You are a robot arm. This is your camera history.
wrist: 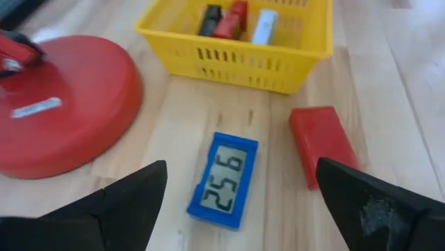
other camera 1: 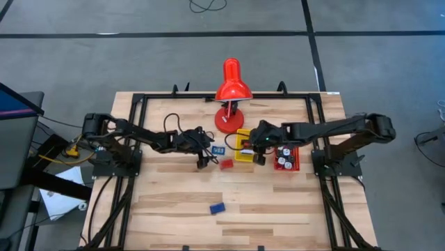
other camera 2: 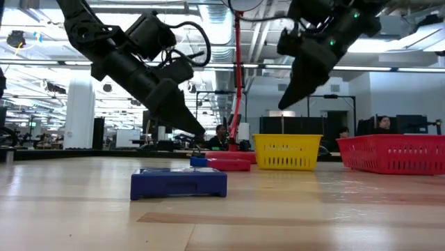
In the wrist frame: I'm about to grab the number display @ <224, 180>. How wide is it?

31 millimetres

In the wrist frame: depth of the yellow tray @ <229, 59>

177 millimetres

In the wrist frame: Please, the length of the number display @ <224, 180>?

61 millimetres

